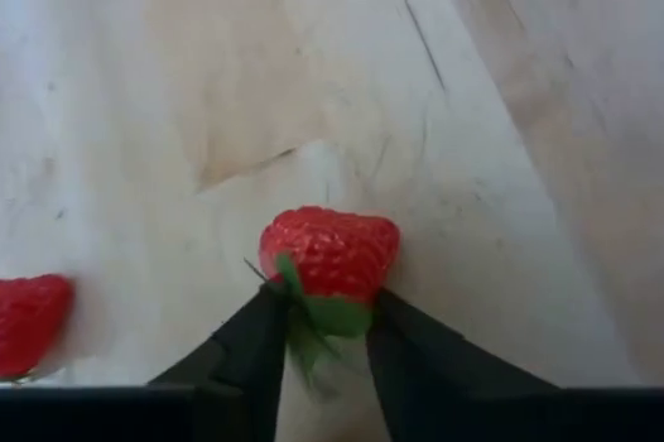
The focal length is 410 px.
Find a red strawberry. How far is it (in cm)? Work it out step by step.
Pixel: (1, 316)
Edges: (1, 281), (10, 377)
Size in pixels = sqrt((10 - 1)^2 + (377 - 281)^2) = 96 px
True size: about 2.9 cm
Depth = focal length * true size / size in pixels = 410 * 2.9 / 96 = 12.4 cm
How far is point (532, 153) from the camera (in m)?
0.103
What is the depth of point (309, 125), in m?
0.120
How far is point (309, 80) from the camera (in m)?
0.121
